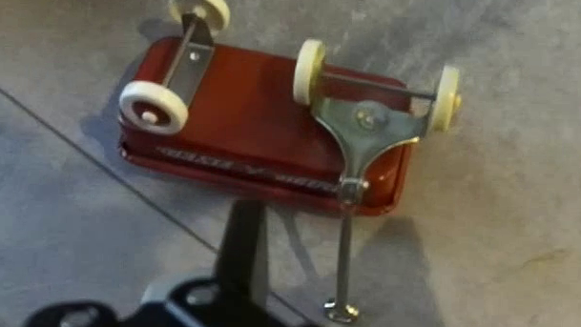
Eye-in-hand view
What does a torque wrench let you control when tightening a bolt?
How much twisting force is applied
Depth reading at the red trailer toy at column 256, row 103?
232 millimeters.
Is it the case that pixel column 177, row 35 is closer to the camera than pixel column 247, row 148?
No.
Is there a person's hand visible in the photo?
No, no hand is visible.
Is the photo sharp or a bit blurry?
The photo is a bit blurry, with soft edges and little fine detail.
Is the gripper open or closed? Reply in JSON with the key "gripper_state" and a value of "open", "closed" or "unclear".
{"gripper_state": "unclear"}
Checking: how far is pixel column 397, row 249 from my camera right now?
243 millimeters.
